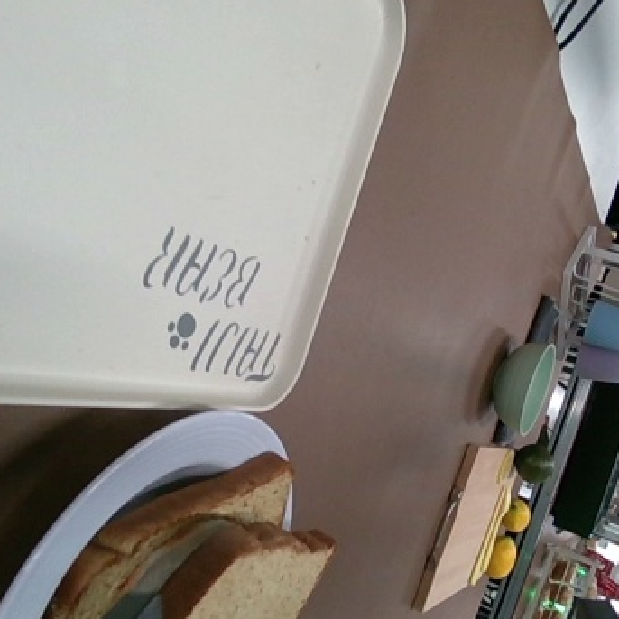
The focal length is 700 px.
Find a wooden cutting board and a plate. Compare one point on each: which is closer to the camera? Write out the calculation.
Wooden cutting board: pixel (486, 477), depth ≈ 102.1 cm
Plate: pixel (204, 444), depth ≈ 34.7 cm
Compare the depths: 34.7 < 102.1
Answer: plate
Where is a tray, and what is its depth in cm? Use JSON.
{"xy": [105, 138], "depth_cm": 27.3}
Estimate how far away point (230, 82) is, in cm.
32.5
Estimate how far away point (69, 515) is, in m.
0.273
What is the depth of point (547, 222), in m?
0.946
